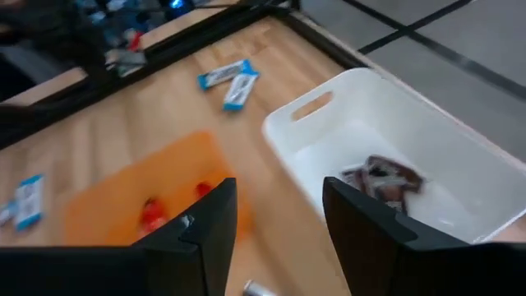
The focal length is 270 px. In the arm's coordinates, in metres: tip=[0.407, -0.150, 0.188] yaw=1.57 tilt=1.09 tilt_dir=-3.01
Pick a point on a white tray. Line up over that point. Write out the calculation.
White tray: at (375, 120)
Going straight down, the gripper lands at: (323, 293)
Error right in the picture ≈ 0.090 m
Error up in the picture ≈ 0.178 m
Picture right, in the arm's axes = (cos(yaw), sin(yaw)) = (cos(1.57), sin(1.57)) = (0.001, 1.000)
Picture up, in the arm's axes = (-sin(yaw), cos(yaw)) = (-1.000, 0.001)
Move = error right · picture right + error up · picture up = 0.090 · (0.001, 1.000) + 0.178 · (-1.000, 0.001) = (-0.178, 0.090) m
New position = tip + move = (0.407, -0.150) + (-0.178, 0.090) = (0.229, -0.060) m
Distance to move = √((-0.178)² + 0.090²) = 0.199 m
Lined up before moving (within 0.02 m)? 0.199 ≥ 0.02, so no
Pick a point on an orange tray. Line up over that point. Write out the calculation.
Orange tray: at (163, 177)
Going straight down, the gripper lands at: (323, 293)
Error right in the picture ≈ -0.177 m
Error up in the picture ≈ 0.132 m
Picture right, in the arm's axes = (cos(yaw), sin(yaw)) = (cos(1.57), sin(1.57)) = (0.001, 1.000)
Picture up, in the arm's axes = (-sin(yaw), cos(yaw)) = (-1.000, 0.001)
Move = error right · picture right + error up · picture up = -0.177 · (0.001, 1.000) + 0.132 · (-1.000, 0.001) = (-0.132, -0.177) m
New position = tip + move = (0.407, -0.150) + (-0.132, -0.177) = (0.275, -0.327) m
Distance to move = √((-0.132)² + (-0.177)²) = 0.221 m
Lined up before moving (within 0.02 m)? 0.221 ≥ 0.02, so no
